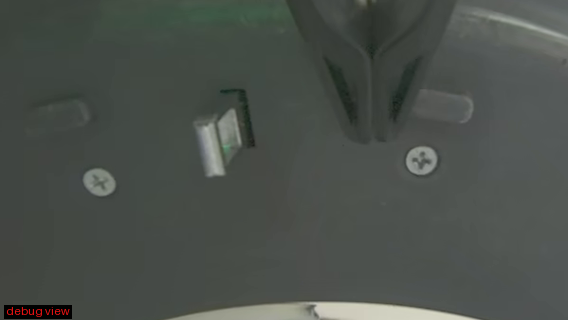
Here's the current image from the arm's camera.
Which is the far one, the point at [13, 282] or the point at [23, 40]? The point at [13, 282].
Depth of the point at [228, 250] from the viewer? Roughly 12.7 centimeters.
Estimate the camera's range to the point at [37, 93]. Roughly 11.8 centimeters.
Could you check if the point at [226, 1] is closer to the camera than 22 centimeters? Yes.
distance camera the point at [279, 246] Roughly 12.3 centimeters.
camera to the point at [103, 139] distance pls Roughly 11.9 centimeters.
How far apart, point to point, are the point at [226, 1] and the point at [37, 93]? Roughly 4.7 centimeters.
